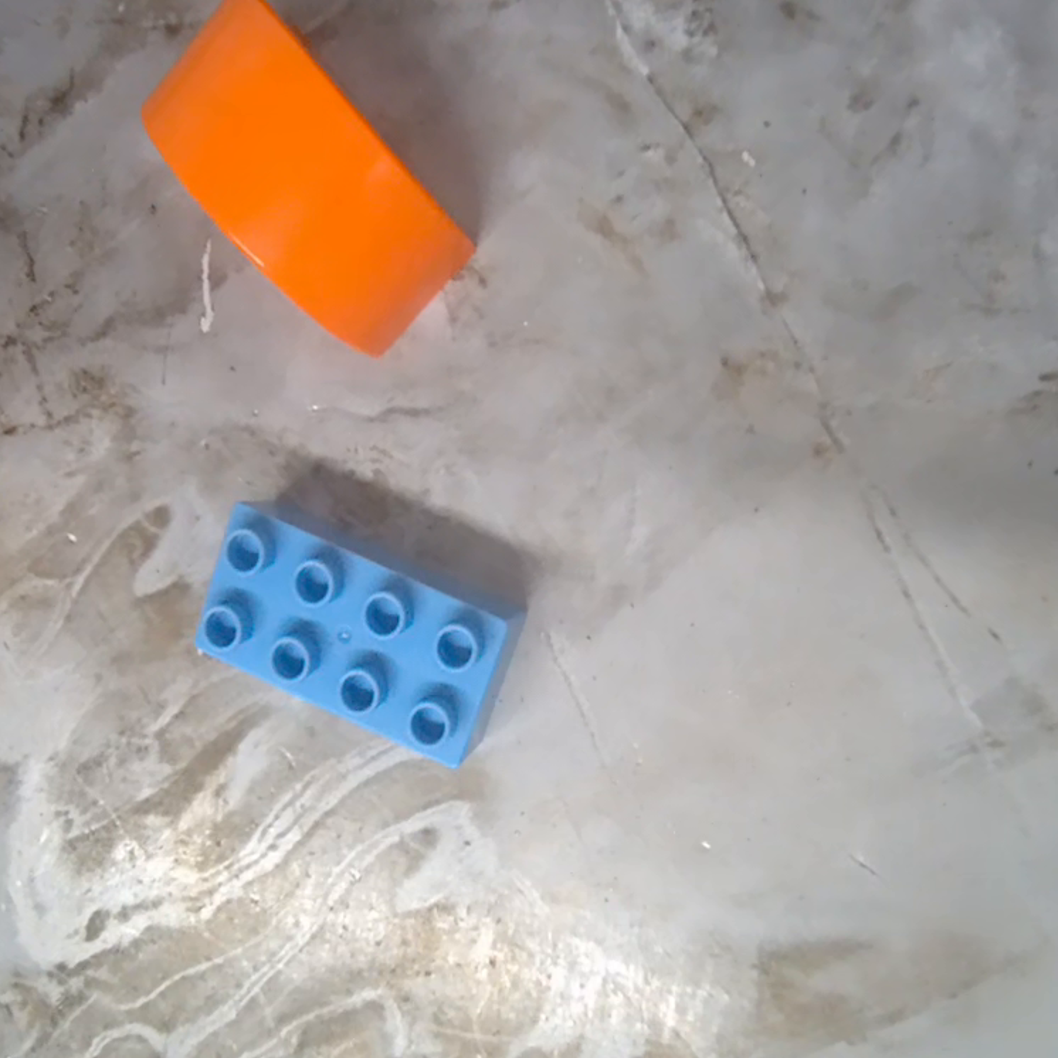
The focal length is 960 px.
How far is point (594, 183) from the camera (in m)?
0.197
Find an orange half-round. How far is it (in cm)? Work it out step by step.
Pixel: (281, 162)
Endpoints: (229, 237), (364, 122)
Size in the image = √((364 - 229)² + (237 - 122)²) = 177 px
Physical size ≈ 3.1 cm
Depth = focal length · physical size / size in the image = 960 · 3.1 / 177 = 16.8 cm
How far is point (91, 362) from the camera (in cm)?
22.4
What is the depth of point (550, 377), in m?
0.204
